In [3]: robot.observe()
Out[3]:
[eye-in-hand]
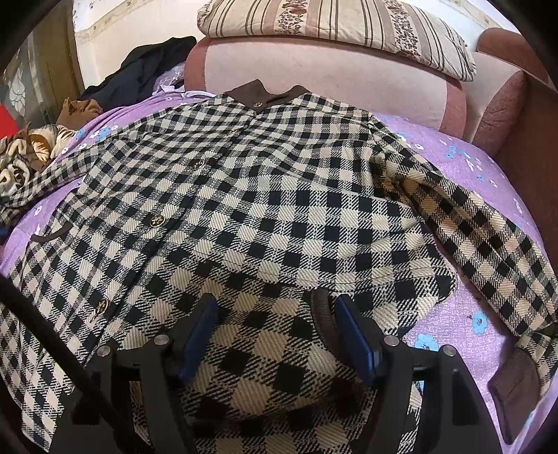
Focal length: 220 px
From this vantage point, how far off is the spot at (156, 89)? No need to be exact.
458 mm
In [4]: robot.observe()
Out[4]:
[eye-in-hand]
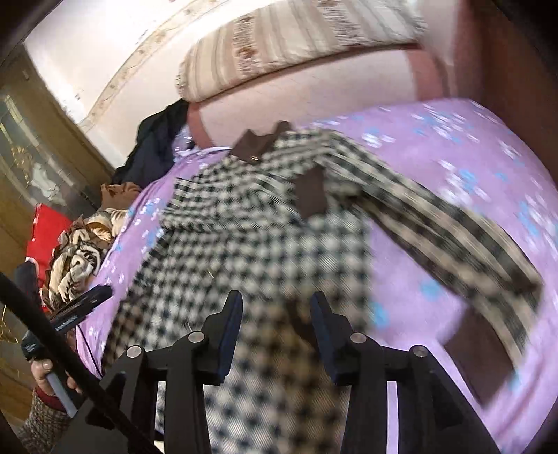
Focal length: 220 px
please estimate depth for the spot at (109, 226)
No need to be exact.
562 mm
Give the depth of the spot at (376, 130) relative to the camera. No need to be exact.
360 mm
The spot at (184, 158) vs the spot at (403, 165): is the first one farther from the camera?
yes
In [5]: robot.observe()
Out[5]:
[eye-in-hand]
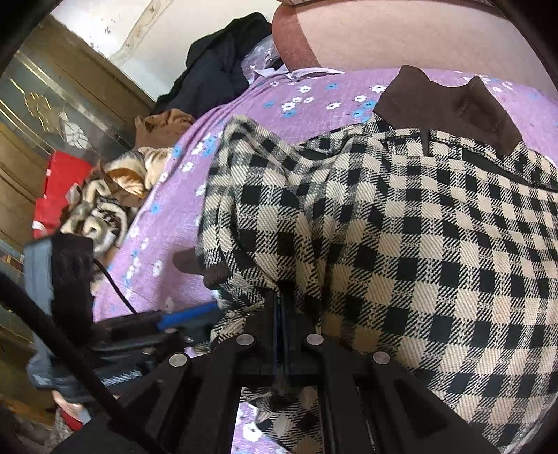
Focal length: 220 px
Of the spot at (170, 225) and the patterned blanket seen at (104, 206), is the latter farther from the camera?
yes
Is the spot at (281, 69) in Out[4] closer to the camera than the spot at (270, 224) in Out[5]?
no
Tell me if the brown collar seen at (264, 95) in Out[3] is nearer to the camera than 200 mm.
no
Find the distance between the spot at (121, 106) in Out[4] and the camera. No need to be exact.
768 mm
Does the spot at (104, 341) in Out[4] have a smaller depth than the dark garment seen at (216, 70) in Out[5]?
yes
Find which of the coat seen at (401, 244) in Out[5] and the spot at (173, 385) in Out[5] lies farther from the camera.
the coat seen at (401, 244) in Out[5]
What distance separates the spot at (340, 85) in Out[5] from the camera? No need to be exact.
293 mm
